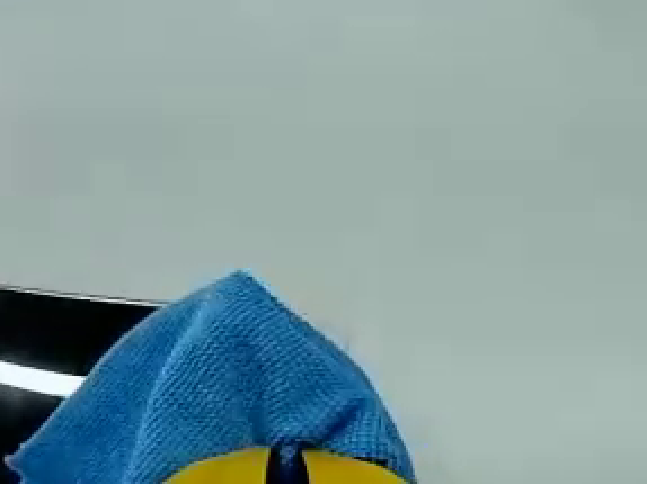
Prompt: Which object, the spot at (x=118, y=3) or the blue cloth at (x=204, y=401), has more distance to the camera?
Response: The spot at (x=118, y=3).

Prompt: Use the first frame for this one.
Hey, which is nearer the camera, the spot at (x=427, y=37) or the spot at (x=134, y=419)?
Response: The spot at (x=134, y=419).

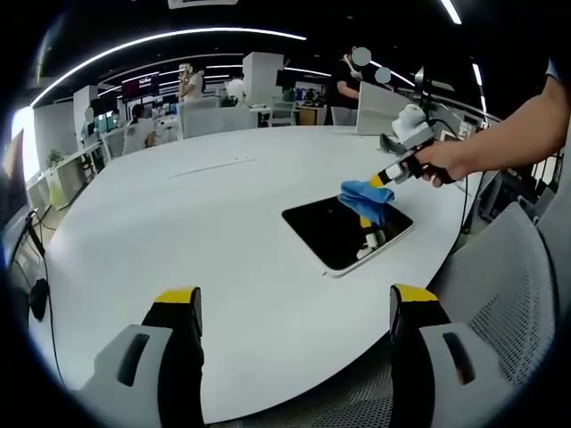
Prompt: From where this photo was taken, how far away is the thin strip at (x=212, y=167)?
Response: 58.4 cm.

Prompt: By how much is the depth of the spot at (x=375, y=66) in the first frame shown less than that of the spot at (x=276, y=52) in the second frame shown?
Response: 382.0 cm.

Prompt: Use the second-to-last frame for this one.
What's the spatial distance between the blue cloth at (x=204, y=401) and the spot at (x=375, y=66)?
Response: 17.2 cm.

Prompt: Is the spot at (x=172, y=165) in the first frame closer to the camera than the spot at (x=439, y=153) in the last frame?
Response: Yes.

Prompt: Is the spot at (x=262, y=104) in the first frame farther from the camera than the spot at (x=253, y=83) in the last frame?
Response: No.

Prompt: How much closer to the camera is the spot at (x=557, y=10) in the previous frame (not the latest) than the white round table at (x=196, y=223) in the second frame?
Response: 8.9 cm.

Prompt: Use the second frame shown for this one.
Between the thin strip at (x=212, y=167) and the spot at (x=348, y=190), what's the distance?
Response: 44.4 cm.

